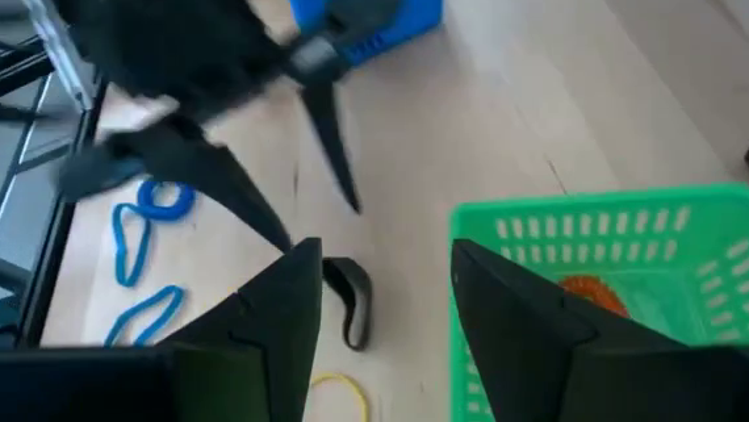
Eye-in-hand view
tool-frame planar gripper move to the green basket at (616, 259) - right by 115 millimeters; down by 49 millimeters
